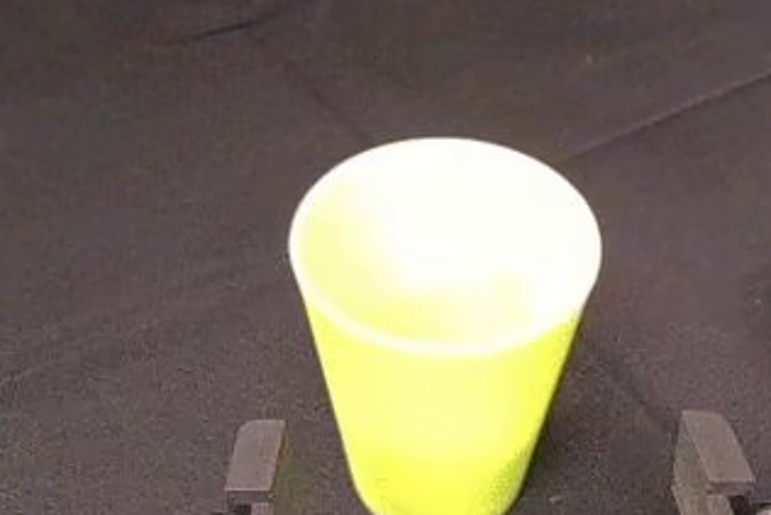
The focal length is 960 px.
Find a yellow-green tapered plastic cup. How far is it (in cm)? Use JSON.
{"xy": [447, 255], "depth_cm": 23.0}
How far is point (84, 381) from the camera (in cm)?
26.8
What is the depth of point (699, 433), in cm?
16.9
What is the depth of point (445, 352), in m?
0.171
